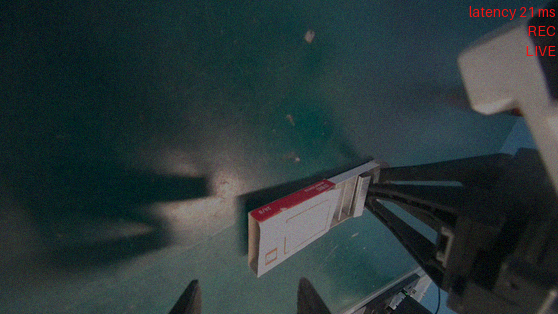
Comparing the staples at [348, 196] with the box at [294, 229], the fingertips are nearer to the box.
